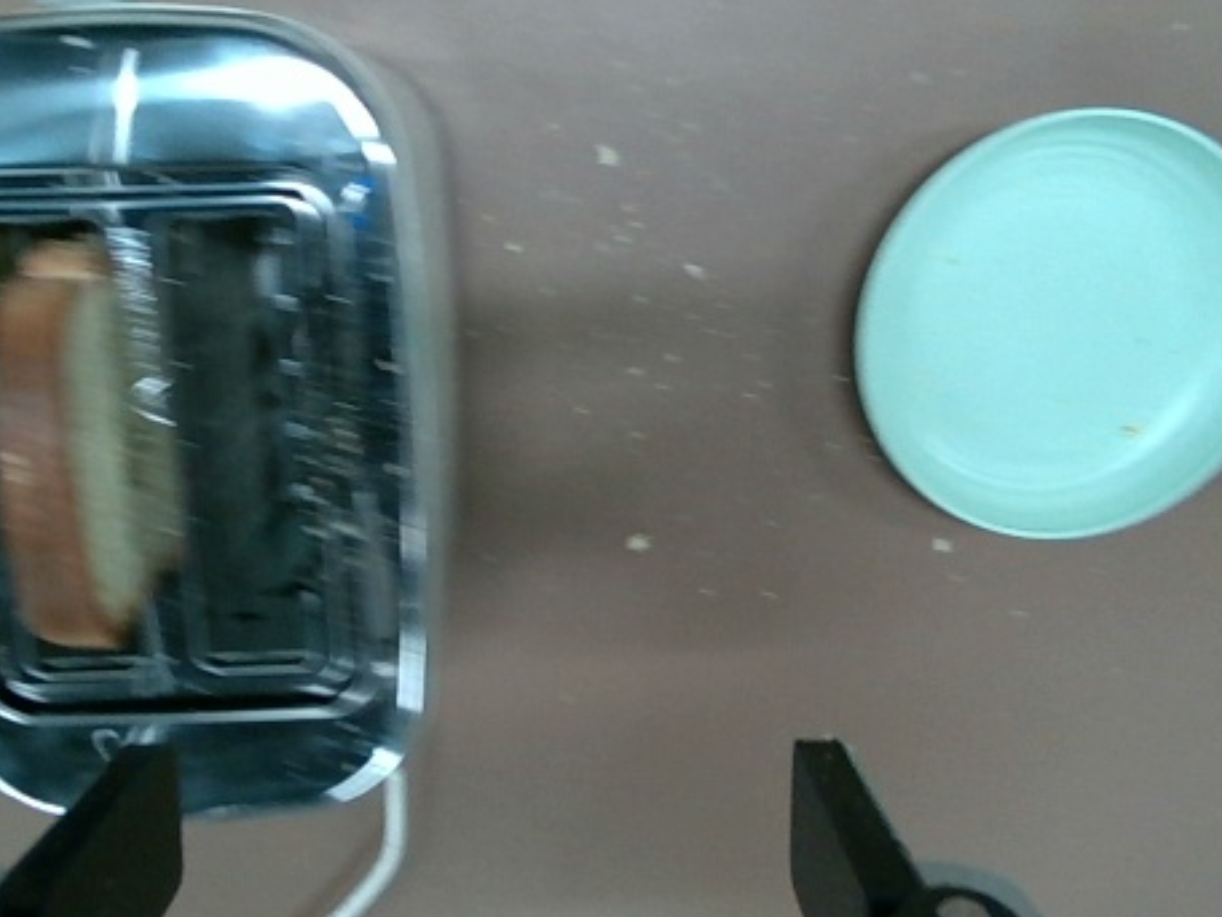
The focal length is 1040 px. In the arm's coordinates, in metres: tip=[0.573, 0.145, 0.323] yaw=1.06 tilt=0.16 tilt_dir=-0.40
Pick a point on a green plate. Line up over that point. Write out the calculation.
Green plate: at (1078, 304)
Going straight down, the gripper lands at: (519, 328)
Error right in the image ~ 0.262 m
Error up in the image ~ 0.005 m
Image right, in the arm's axes = (cos(yaw), sin(yaw)) = (cos(1.06), sin(1.06)) = (0.489, 0.872)
Image up, in the arm's axes = (-sin(yaw), cos(yaw)) = (-0.872, 0.489)
Move = error right * image right + error up * image up = 0.262 * (0.489, 0.872) + 0.005 * (-0.872, 0.489) = (0.124, 0.231) m
Goal = tip + move = (0.573, 0.145) + (0.124, 0.231) = (0.697, 0.376) m
Length of the move = sqrt(0.124**2 + 0.231**2) = 0.262 m
Lined up to begin with (within 0.02 m)? 0.262 >= 0.02, so no
